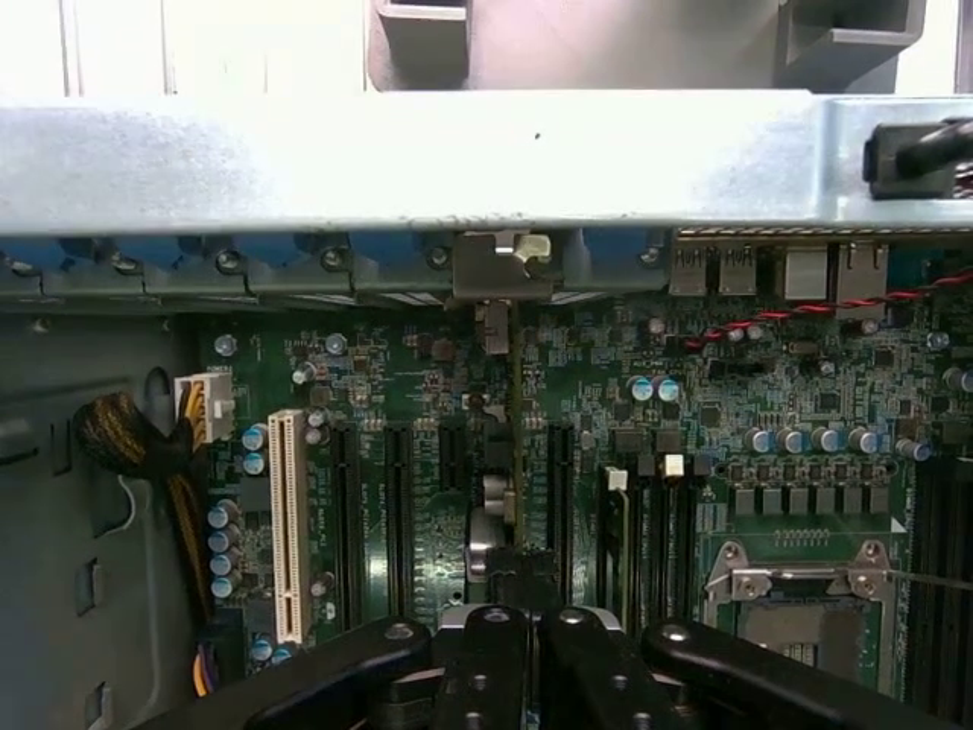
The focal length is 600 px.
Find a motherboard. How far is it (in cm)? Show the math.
Location: (721, 482)
Edges: (209, 489), (912, 496)
Size in the image = √((912 - 209)² + (496 - 489)²) = 703 px
True size ≈ 27.3 cm
Depth = focal length · true size / size in the image = 600 · 27.3 / 703 = 23.3 cm
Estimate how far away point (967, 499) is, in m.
0.228
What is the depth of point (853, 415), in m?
0.229
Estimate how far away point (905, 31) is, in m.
0.195
